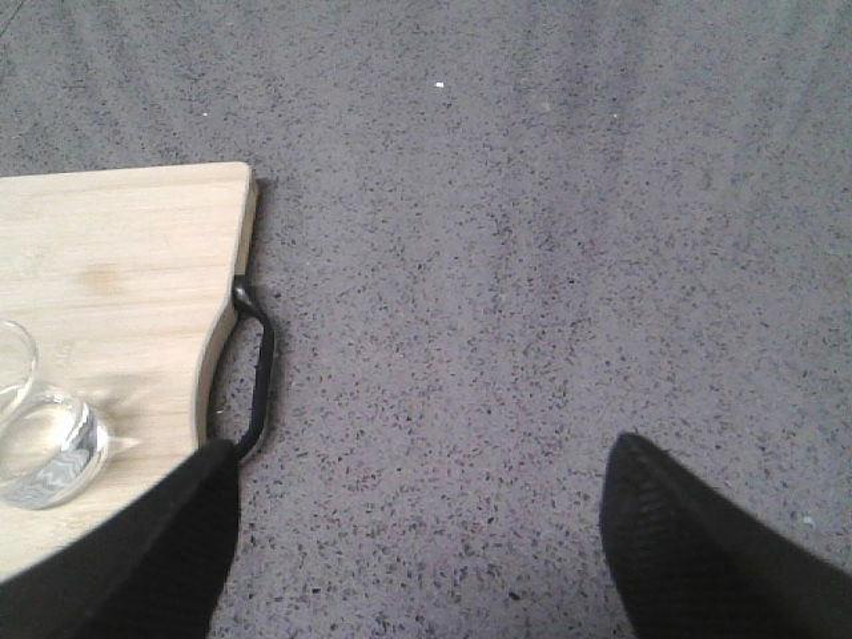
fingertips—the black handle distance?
21.2 cm.

